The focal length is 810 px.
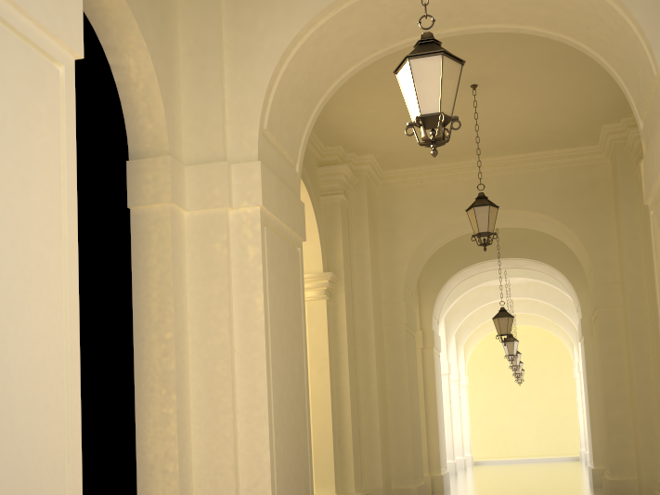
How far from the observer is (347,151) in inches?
597

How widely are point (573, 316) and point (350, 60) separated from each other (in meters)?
21.2

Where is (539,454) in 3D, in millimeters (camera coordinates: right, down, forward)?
(10536, 10326, 39525)

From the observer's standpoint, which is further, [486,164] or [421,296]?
[421,296]

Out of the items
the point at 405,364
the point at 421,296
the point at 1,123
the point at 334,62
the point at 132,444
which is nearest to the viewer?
the point at 1,123

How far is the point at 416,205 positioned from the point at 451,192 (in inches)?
28.6

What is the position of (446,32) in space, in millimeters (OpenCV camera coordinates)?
(1249, -2251, 8991)

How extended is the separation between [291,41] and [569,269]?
13347 millimetres

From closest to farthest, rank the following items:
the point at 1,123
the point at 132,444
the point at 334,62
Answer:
1. the point at 1,123
2. the point at 132,444
3. the point at 334,62

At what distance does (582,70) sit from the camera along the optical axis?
12.3m

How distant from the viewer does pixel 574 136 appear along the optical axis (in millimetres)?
14897

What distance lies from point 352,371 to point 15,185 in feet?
35.0

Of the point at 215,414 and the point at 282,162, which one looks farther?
the point at 282,162

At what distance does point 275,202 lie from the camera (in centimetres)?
803

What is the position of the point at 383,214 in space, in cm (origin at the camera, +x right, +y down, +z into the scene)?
(107, -63, 1628)

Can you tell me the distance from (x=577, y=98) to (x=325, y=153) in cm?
441

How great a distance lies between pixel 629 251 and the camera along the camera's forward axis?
45.9 ft

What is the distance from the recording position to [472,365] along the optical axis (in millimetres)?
41359

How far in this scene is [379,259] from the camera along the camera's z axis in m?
16.0

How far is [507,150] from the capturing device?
1545 cm

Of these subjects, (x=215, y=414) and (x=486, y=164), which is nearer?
(x=215, y=414)

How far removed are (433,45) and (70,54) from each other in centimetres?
240

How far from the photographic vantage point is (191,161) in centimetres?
783
